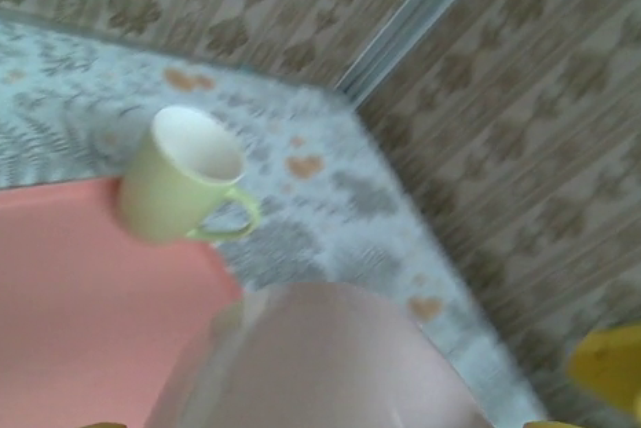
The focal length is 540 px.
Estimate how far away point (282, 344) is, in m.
0.093
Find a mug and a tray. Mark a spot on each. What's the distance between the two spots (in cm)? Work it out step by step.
Mug: pixel (185, 169), depth: about 39.9 cm
Tray: pixel (29, 324), depth: about 36.6 cm
Offset across the image: about 14.9 cm
Depth offset = 39.9 - 36.6 = 3.3 cm
Straight-line distance = sqrt(offset across the image^2 + depth offset^2) = sqrt(14.9^2 + 3.3^2) = 15.3 cm
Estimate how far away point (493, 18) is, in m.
0.790
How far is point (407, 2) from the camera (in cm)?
84.6
